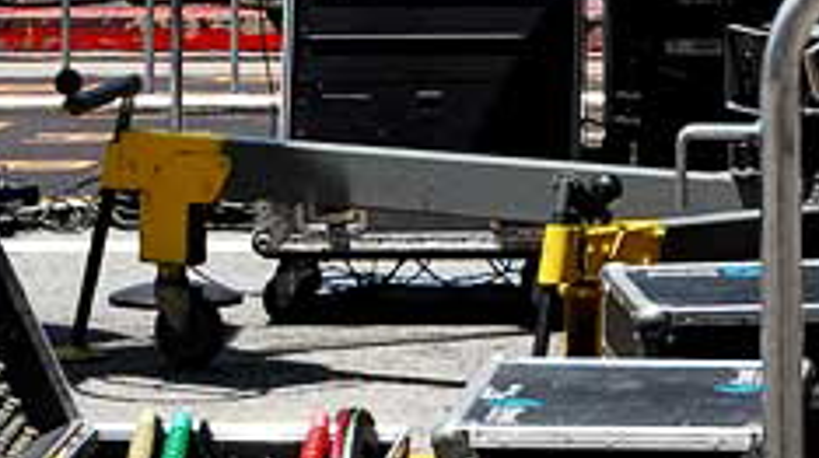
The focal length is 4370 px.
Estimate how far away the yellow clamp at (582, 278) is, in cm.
866.4
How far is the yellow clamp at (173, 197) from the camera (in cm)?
989.8
